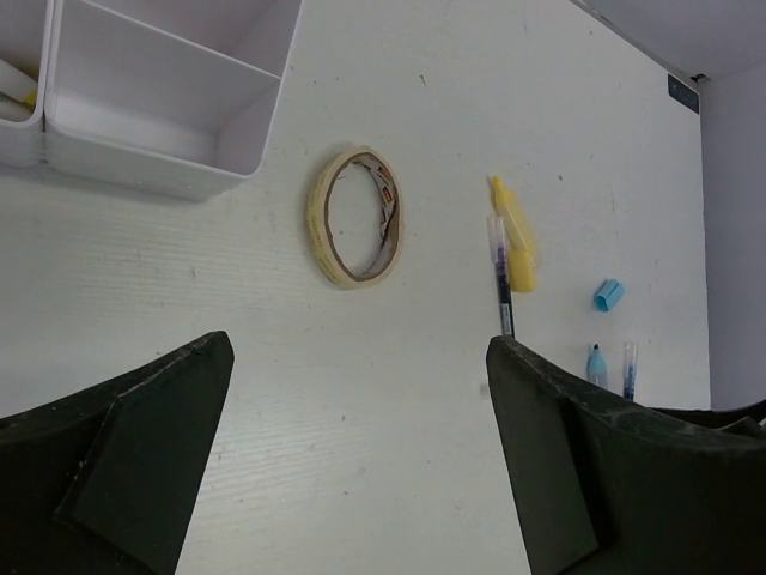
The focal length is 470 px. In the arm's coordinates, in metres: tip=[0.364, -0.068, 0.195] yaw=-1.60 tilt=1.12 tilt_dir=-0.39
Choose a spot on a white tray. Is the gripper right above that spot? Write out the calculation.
White tray: at (154, 173)
Where the gripper would land: (199, 345)
Gap right in the picture ~ -0.040 m
Gap up in the picture ~ 0.089 m
Picture right, in the arm's axes = (cos(yaw), sin(yaw)) = (cos(-1.60), sin(-1.60)) = (-0.029, -1.000)
Picture up, in the arm's axes = (-sin(yaw), cos(yaw)) = (1.000, -0.029)
Move = gap right * picture right + gap up * picture up = -0.040 * (-0.029, -1.000) + 0.089 * (1.000, -0.029) = (0.090, 0.037) m
Goal = tip + move = (0.364, -0.068) + (0.090, 0.037) = (0.454, -0.031) m
Distance to move = sqrt(0.090**2 + 0.037**2) = 0.097 m
Lined up (within 0.02 m)? 0.097 >= 0.02, so no
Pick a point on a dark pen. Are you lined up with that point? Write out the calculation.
Dark pen: at (503, 288)
Where the gripper would land: (199, 345)
Gap right in the picture ~ 0.276 m
Gap up in the picture ~ 0.056 m
Picture right, in the arm's axes = (cos(yaw), sin(yaw)) = (cos(-1.60), sin(-1.60)) = (-0.029, -1.000)
Picture up, in the arm's axes = (-sin(yaw), cos(yaw)) = (1.000, -0.029)
Move = gap right * picture right + gap up * picture up = 0.276 * (-0.029, -1.000) + 0.056 * (1.000, -0.029) = (0.048, -0.278) m
Goal = tip + move = (0.364, -0.068) + (0.048, -0.278) = (0.412, -0.346) m
Distance to move = sqrt(0.048**2 + (-0.278)**2) = 0.282 m
Lined up (within 0.02 m)? 0.282 >= 0.02, so no
